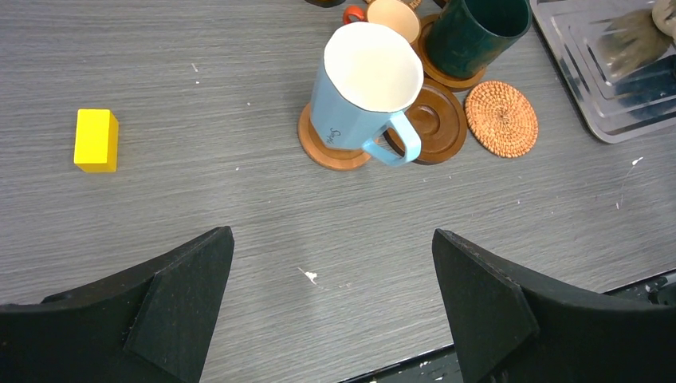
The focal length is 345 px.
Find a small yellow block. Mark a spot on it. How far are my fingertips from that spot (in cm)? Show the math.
Where the fingertips would meet: pixel (330, 234), depth ≈ 14.9 cm
Small yellow block: pixel (97, 139), depth ≈ 29.3 cm
Ahead = object depth - fingertip depth = 29.3 - 14.9 = 14.4 cm
Right of the fingertips ≈ -20.4 cm
Down from the fingertips ≈ -6.3 cm
Straight-line distance = √(ahead² + right² + down²) = √(14.4² + (-20.4)² + (-6.3)²) = 25.8 cm
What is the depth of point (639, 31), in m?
0.566
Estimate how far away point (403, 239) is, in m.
0.367
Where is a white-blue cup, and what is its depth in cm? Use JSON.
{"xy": [371, 79], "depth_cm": 26.9}
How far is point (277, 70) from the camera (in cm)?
38.1
